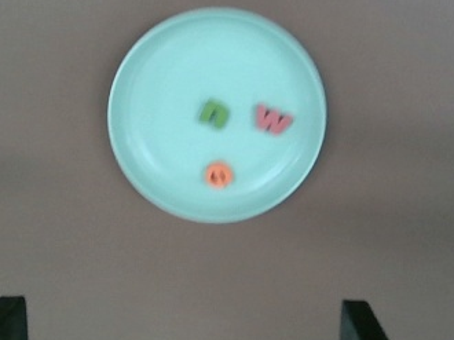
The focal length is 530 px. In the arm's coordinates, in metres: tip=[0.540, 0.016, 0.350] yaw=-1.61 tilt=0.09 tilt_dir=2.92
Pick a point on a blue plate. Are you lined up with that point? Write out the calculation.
Blue plate: pixel (218, 105)
Going straight down, the gripper lands at: (214, 105)
Error right in the image ≈ 0.003 m
Error up in the image ≈ -0.001 m
Image right, in the arm's axes = (cos(yaw), sin(yaw)) = (cos(-1.61), sin(-1.61)) = (-0.039, -0.999)
Image up, in the arm's axes = (-sin(yaw), cos(yaw)) = (0.999, -0.039)
Move = error right × image right + error up × image up = 0.003 × (-0.039, -0.999) + (-0.001) × (0.999, -0.039) = (-0.001, -0.003) m
Goal = tip + move = (0.540, 0.016) + (-0.001, -0.003) = (0.539, 0.013) m
Distance to move = √((-0.001)² + (-0.003)²) = 0.003 m
Lined up (within 0.02 m)? 0.003 < 0.02, so yes
